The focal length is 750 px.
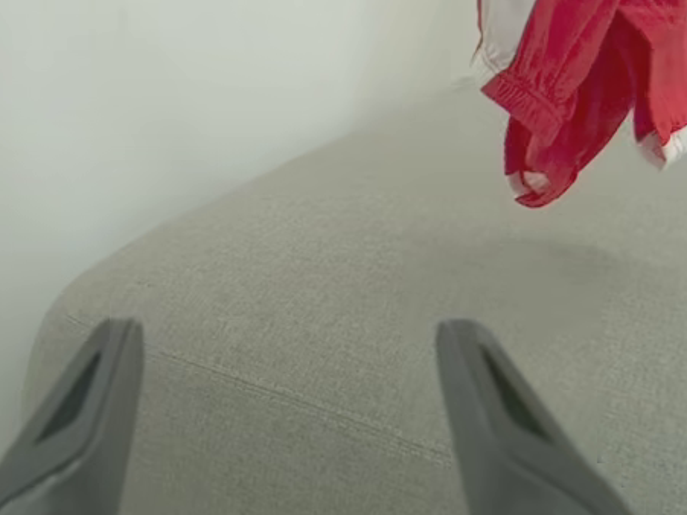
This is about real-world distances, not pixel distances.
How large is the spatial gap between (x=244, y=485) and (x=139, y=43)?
0.569 m

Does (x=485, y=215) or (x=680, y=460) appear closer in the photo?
(x=680, y=460)

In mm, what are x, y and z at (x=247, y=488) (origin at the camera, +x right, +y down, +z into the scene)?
(-60, 145, 453)

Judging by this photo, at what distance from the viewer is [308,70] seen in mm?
1174

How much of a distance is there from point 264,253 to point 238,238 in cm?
3.8

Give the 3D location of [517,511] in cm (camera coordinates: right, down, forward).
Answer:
(2.0, 3.0, 8.7)

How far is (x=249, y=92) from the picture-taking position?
1047 mm

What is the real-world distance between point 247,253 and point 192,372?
0.120m

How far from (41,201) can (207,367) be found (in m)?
0.394

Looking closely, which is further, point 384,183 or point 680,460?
point 384,183

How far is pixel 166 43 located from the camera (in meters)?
0.875

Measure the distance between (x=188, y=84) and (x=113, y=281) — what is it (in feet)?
1.460

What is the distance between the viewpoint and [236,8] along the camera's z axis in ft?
3.203

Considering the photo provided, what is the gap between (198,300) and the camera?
1.683ft

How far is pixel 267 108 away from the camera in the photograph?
109.9 centimetres

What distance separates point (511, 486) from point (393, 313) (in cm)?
40.5

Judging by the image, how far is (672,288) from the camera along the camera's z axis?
536 mm

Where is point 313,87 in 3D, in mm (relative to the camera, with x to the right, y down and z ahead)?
(-51, -272, 1197)

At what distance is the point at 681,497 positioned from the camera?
0.386 metres

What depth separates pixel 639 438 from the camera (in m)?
0.409
